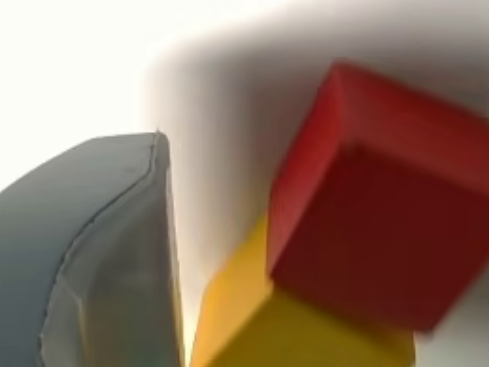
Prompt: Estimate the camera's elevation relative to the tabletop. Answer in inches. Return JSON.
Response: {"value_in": 6.6}

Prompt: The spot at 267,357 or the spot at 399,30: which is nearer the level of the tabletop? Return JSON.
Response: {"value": "spot at 399,30"}

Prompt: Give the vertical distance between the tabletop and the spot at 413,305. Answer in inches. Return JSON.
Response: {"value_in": 1.5}

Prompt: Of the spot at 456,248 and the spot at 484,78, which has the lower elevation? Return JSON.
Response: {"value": "spot at 484,78"}

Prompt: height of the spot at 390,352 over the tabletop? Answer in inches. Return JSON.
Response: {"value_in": 1.5}

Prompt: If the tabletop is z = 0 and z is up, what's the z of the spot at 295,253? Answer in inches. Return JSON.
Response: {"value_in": 1.5}

